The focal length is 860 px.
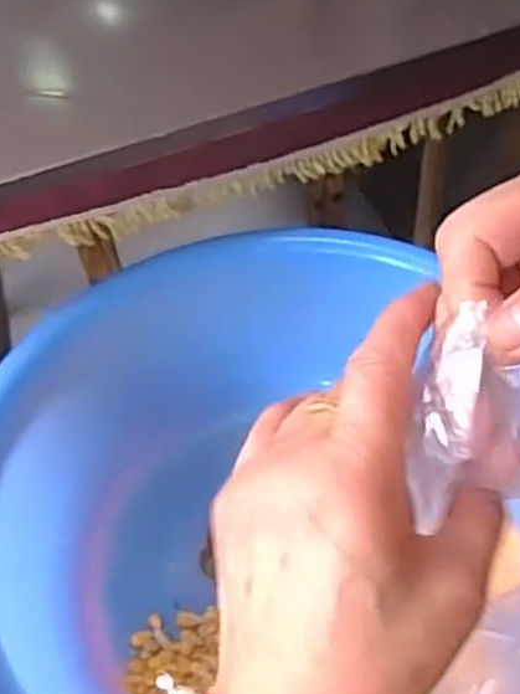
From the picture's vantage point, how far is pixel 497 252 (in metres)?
0.245

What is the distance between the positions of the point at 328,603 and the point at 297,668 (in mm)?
19

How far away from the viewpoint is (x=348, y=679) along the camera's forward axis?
0.229 meters

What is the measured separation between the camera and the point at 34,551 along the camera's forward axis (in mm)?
471

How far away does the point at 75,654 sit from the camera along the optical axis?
0.466 meters

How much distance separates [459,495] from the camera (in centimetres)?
25.8

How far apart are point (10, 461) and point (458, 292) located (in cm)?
30.7

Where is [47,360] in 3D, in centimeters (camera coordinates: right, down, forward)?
(-12.1, 0.9, 50.1)

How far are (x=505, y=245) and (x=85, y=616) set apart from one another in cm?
36.2

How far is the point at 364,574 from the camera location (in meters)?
0.230

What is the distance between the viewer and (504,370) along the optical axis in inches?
9.42

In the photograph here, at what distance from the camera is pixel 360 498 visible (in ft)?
0.759

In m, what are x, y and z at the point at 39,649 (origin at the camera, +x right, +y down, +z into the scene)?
(-0.112, 0.154, 0.440)

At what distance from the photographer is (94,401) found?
1.727 feet

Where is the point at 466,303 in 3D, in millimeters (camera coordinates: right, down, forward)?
(58, -12, 242)
